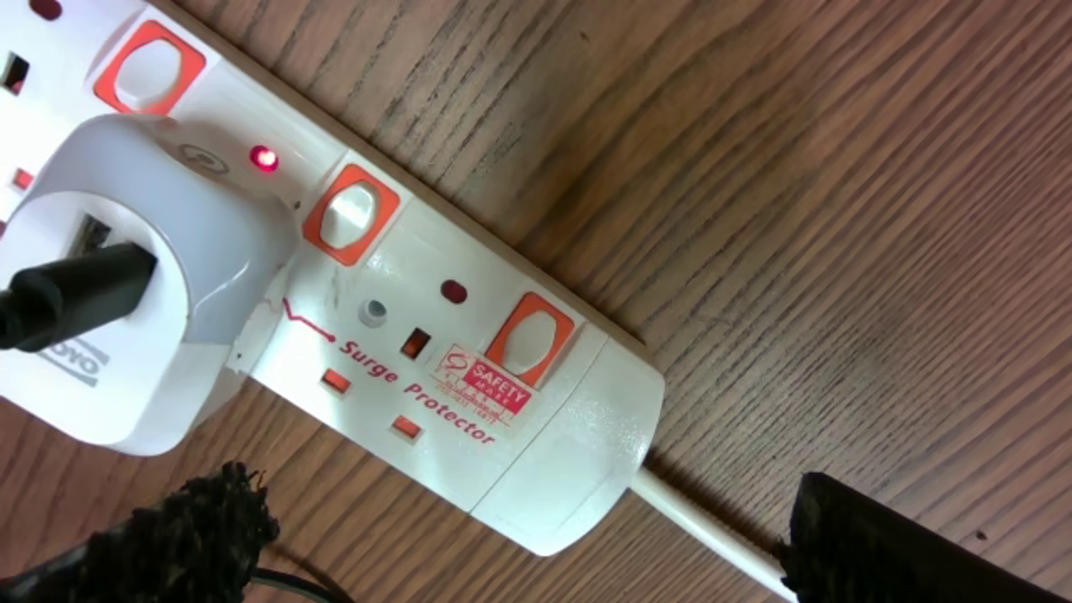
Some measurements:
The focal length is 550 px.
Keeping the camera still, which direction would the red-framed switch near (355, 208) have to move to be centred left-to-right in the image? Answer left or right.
Right.
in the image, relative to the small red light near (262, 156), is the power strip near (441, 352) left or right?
Right.
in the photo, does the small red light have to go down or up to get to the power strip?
Down.
